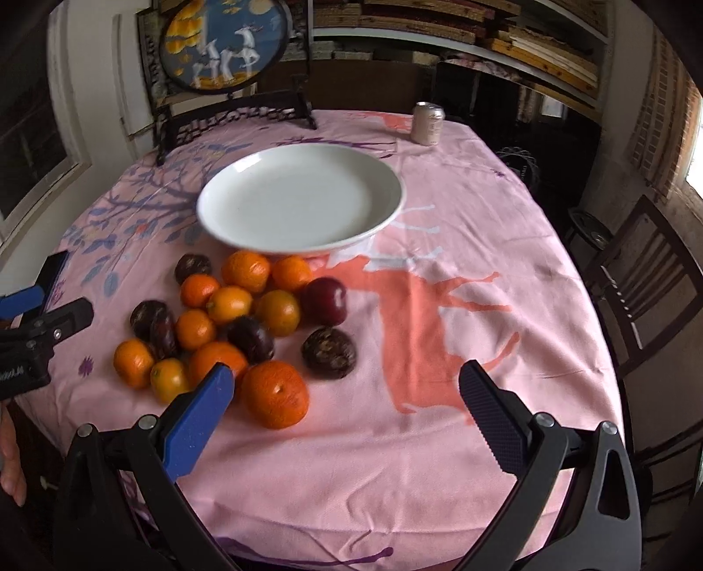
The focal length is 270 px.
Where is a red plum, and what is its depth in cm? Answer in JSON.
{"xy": [324, 301], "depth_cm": 20.2}
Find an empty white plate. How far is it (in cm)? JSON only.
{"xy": [298, 205], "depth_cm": 32.2}
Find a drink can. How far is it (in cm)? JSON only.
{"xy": [428, 123], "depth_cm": 45.8}
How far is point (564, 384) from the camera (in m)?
0.174
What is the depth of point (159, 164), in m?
0.458
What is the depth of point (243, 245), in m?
0.231
